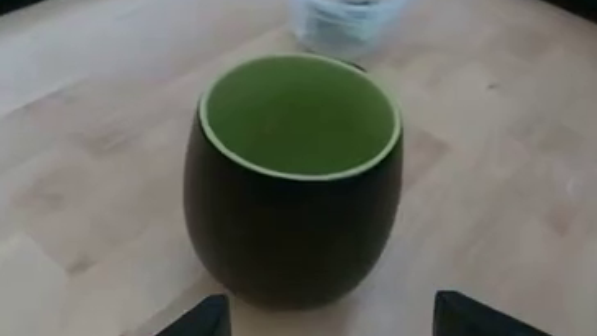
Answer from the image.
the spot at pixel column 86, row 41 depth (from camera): 42.6 cm.
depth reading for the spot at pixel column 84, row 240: 29.0 cm.
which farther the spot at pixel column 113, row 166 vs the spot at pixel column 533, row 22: The spot at pixel column 533, row 22.
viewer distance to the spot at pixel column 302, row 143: 27.1 cm.
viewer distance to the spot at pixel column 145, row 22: 45.6 cm.
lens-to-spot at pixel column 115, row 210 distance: 30.8 cm.
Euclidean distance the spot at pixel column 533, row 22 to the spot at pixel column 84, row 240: 46.5 cm.
